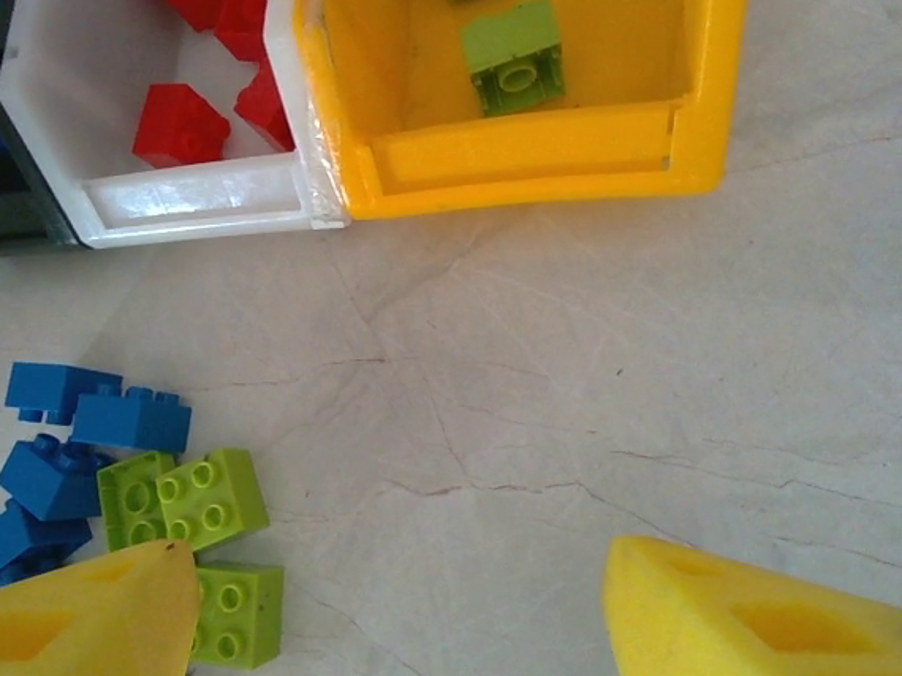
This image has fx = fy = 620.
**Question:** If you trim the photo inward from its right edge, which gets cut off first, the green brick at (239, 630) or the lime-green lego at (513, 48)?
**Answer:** The lime-green lego.

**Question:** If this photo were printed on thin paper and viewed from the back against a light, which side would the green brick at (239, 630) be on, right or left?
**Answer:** Right.

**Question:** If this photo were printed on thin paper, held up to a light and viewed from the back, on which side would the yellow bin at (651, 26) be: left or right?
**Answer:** Left.

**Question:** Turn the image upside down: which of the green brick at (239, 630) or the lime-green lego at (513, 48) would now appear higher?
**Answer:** The green brick.

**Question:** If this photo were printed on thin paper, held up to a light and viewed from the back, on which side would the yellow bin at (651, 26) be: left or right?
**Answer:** Left.

